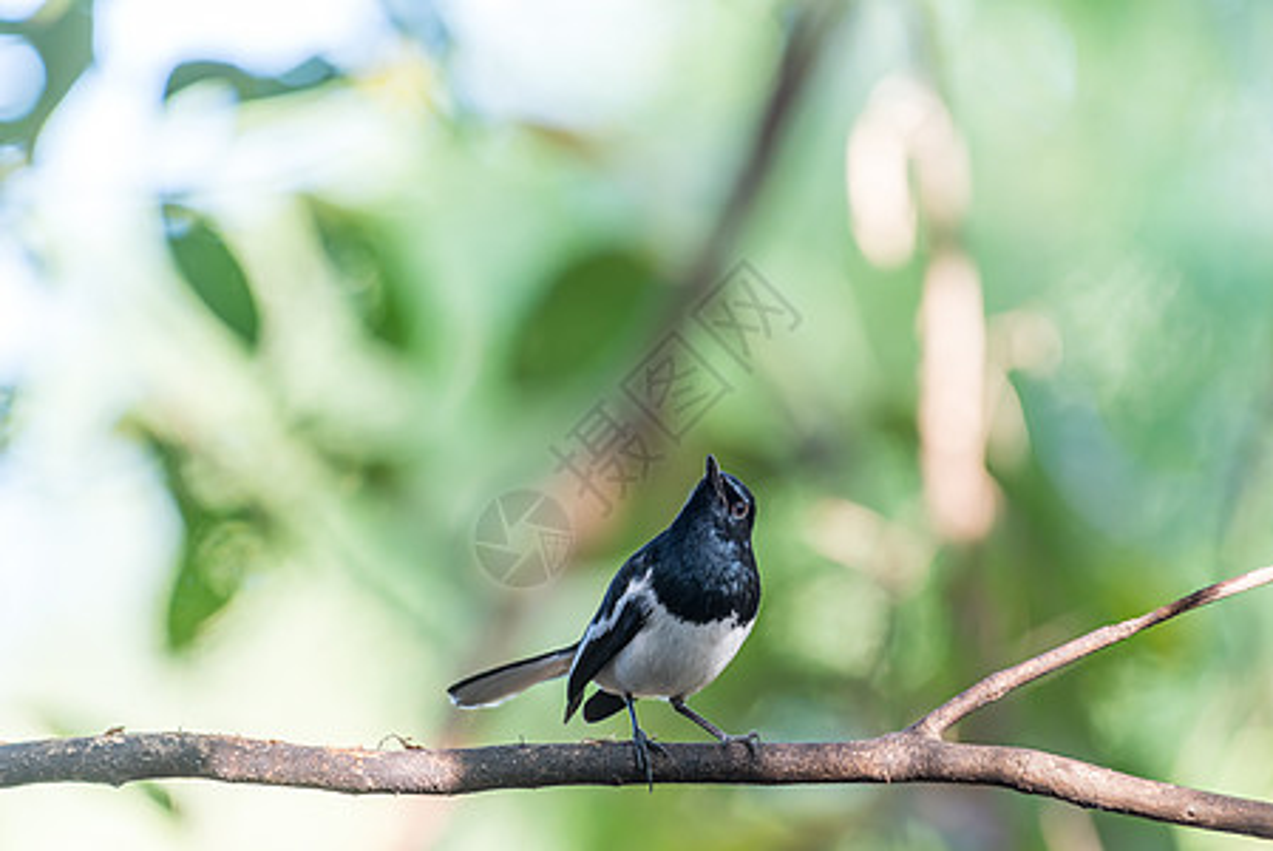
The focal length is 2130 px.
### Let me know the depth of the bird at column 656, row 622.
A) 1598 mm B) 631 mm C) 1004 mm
C

